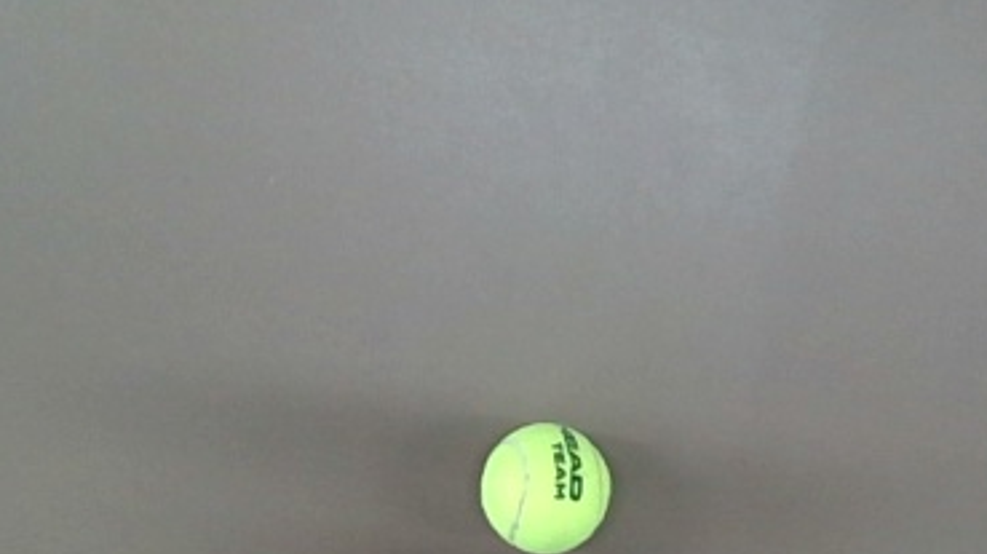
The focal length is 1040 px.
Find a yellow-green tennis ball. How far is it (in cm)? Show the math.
Position in the image: (546, 477)
Edges: (482, 489), (611, 489)
Size in pixels = 611 - 482 = 129 px
Actual size ≈ 6.4 cm
Depth = focal length × actual size / size in pixels = 1040 × 6.4 / 129 = 51.6 cm
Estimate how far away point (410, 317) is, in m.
0.558
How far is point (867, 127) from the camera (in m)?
0.542
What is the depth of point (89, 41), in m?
0.546
